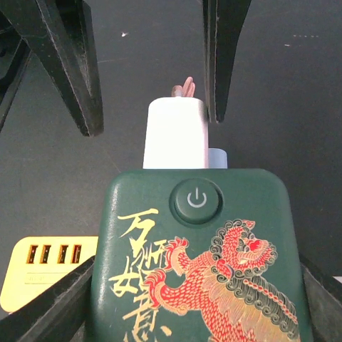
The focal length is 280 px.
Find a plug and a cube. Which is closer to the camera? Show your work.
Plug: pixel (177, 136), depth ≈ 11.2 cm
Cube: pixel (198, 257), depth ≈ 7.2 cm
Depths: 7.2 < 11.2
Answer: cube
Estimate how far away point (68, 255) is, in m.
0.192
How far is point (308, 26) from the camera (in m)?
0.344
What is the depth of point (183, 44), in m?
0.336
